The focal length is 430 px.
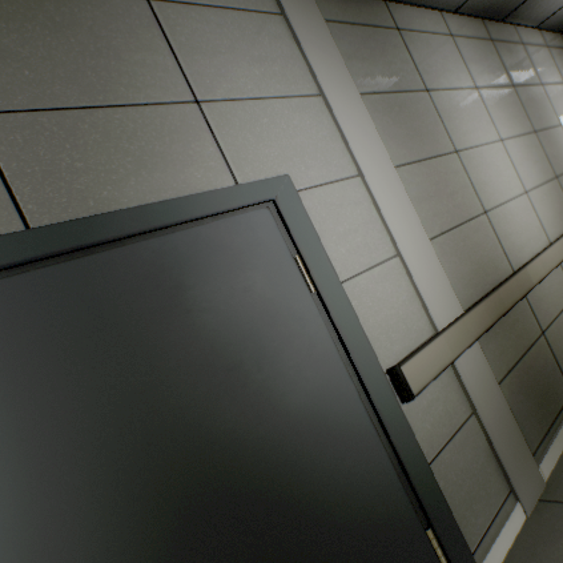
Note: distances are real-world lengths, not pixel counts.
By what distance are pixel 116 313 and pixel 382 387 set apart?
119 cm

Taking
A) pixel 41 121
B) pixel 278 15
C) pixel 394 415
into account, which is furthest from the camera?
pixel 278 15

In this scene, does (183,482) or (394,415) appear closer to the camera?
(183,482)

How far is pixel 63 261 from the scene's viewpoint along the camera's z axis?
1.40m

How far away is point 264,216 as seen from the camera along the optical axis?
6.20 feet

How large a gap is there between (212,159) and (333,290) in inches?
30.7

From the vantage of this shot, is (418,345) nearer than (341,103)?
Yes

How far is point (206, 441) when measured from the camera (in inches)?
57.1

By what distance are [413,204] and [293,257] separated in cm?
105

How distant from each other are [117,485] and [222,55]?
1859 millimetres

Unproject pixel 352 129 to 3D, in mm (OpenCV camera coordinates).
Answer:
(403, -841, 2392)

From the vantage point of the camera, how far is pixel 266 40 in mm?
2281

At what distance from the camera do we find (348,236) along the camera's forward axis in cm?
216

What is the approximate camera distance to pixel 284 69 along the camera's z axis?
7.50 feet

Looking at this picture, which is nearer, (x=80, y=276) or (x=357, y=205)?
(x=80, y=276)

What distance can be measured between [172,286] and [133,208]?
1.01 ft

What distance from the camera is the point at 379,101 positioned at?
106 inches

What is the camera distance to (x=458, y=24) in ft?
12.3

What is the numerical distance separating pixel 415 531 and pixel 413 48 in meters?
3.14

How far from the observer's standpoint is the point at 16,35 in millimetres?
1575

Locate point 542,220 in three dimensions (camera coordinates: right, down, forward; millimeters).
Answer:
(2249, -522, 3528)

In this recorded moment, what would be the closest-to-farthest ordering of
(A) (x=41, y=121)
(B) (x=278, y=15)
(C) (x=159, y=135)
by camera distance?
(A) (x=41, y=121), (C) (x=159, y=135), (B) (x=278, y=15)

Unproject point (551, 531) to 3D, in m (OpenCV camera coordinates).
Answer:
(1.39, 1.29, 2.03)
